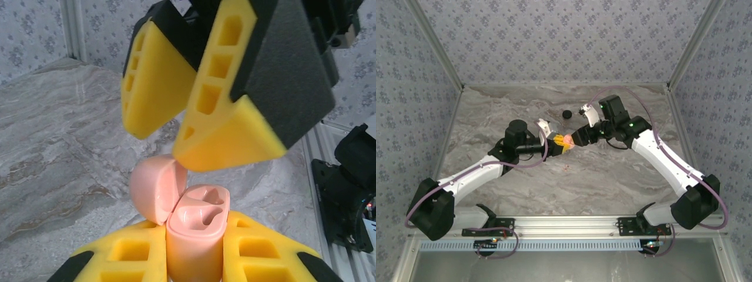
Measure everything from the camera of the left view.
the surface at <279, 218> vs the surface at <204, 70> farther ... the surface at <279, 218>
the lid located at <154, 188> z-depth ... 7.0 centimetres
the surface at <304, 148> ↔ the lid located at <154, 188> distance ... 56.7 centimetres
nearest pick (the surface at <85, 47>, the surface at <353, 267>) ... the surface at <353, 267>
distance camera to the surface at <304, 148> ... 55.5 centimetres
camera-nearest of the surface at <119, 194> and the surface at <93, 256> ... the surface at <93, 256>
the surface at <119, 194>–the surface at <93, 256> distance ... 31.7 centimetres
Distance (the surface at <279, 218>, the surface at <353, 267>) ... 11.7 centimetres
